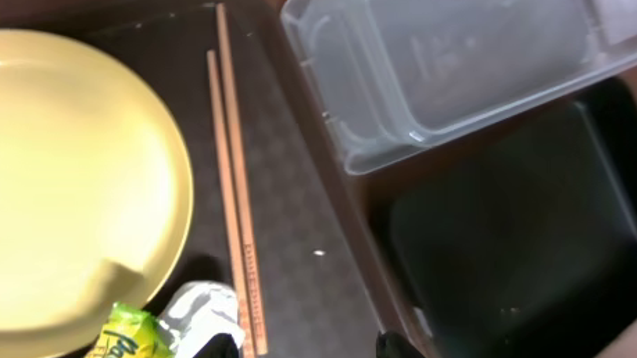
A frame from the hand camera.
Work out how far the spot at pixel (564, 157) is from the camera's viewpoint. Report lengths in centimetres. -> 40.6 centimetres
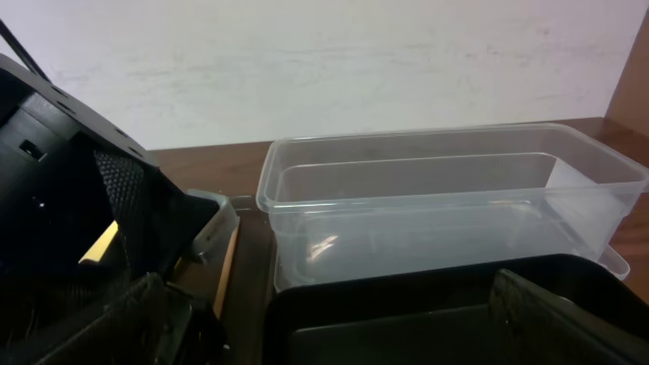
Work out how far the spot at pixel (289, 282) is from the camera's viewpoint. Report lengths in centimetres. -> 30.7 centimetres
